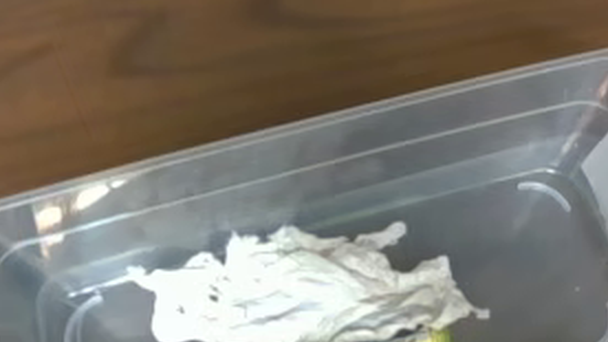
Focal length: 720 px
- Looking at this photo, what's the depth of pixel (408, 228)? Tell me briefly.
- From where the picture was taken, pixel (408, 228) is about 39 centimeters away.
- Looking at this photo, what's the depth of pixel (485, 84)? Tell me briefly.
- From where the picture was taken, pixel (485, 84) is about 33 centimeters away.
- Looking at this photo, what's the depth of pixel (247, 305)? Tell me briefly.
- From where the picture was taken, pixel (247, 305) is about 36 centimeters away.
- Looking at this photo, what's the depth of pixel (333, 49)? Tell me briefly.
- From where the picture was taken, pixel (333, 49) is about 46 centimeters away.
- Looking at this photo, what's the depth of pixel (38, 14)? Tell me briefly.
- From where the picture was taken, pixel (38, 14) is about 47 centimeters away.
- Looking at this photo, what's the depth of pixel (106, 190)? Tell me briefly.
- From where the picture was taken, pixel (106, 190) is about 31 centimeters away.
